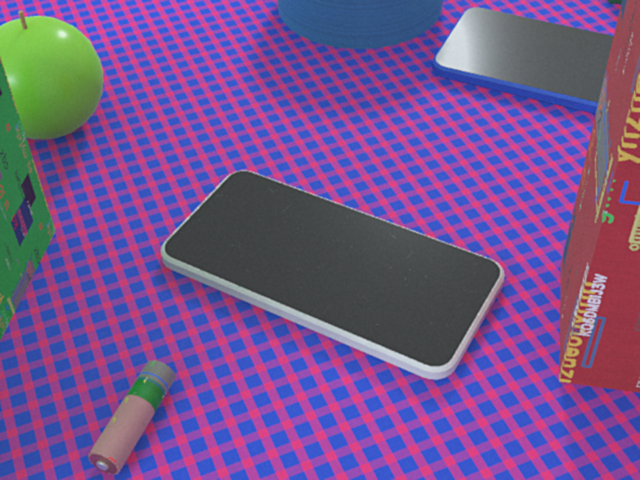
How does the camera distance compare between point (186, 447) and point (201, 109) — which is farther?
point (201, 109)

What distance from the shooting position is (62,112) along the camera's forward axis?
50.2 centimetres

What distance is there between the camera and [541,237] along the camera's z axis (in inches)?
18.46

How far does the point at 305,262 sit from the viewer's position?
1.473 ft

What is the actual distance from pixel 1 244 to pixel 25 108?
10.4 centimetres

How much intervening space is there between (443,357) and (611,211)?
4.30 inches

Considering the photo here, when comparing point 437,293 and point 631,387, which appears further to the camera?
point 437,293

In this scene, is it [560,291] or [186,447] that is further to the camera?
[560,291]

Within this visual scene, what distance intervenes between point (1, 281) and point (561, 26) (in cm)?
37.8

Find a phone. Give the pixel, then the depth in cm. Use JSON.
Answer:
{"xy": [338, 271], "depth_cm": 44.4}

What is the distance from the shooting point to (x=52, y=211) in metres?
0.491

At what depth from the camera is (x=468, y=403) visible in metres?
0.398

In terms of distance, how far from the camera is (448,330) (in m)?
0.417

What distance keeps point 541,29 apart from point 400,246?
21.8 centimetres

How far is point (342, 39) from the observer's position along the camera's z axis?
0.590 m

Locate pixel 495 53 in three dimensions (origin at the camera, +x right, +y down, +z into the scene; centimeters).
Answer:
(10.9, -11.6, 57.2)

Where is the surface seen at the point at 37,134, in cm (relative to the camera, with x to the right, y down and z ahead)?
(-15.6, -5.8, 51.1)

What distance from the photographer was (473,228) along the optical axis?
475 mm
